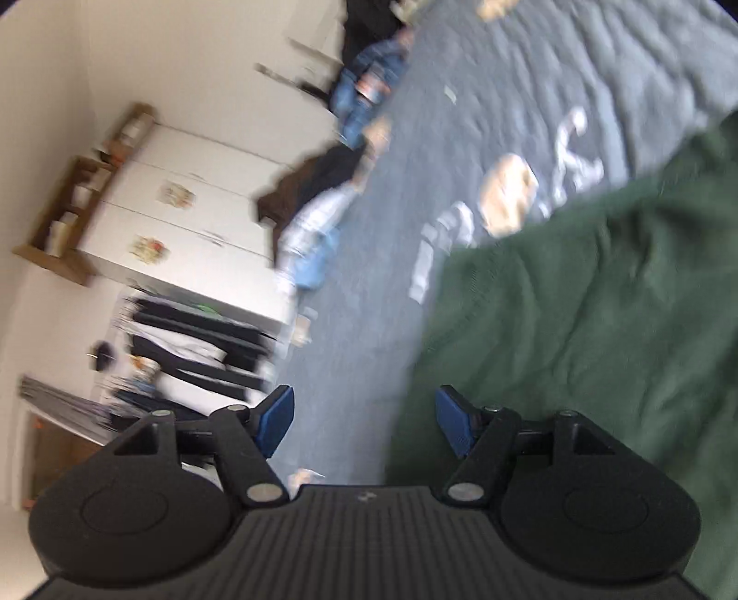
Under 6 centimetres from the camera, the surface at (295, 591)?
yes
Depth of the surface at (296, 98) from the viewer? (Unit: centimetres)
Roughly 178.8 centimetres.
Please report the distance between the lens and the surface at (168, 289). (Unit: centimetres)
About 197.9 centimetres.
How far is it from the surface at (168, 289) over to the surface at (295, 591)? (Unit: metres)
About 2.336 metres apart.
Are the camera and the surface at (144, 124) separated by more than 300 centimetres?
no
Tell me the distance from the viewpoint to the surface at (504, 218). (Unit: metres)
I'd estimate 0.202 metres.
